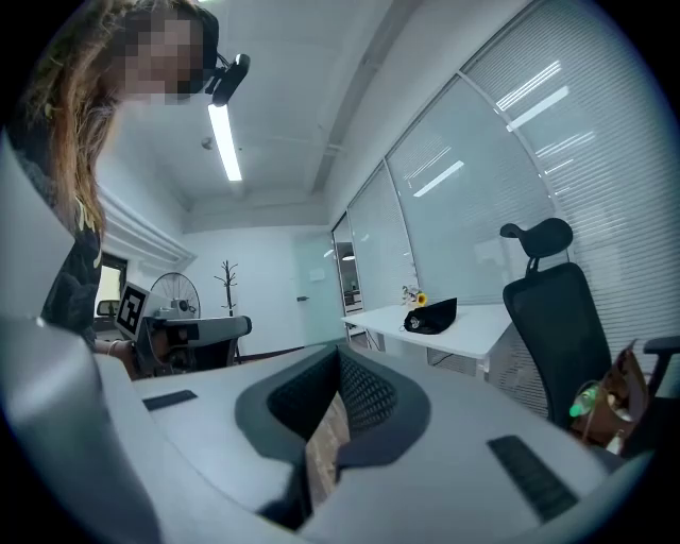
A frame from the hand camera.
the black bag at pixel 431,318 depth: 0.67 m
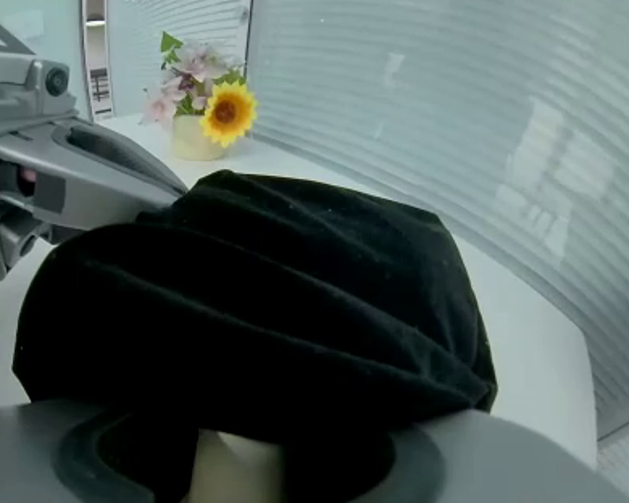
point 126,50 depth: 0.65 m
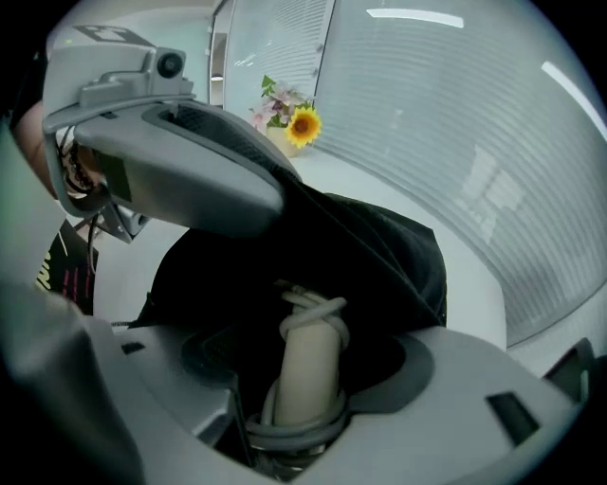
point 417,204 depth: 0.32 m
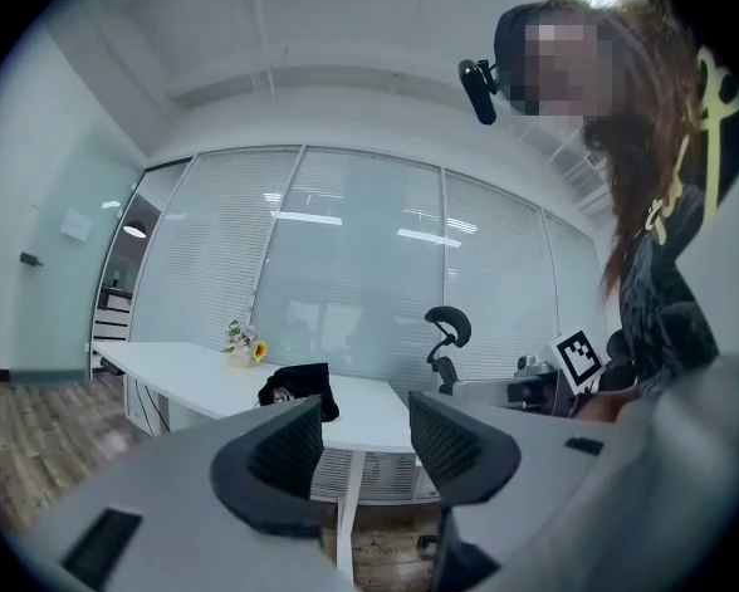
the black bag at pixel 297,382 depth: 0.49 m
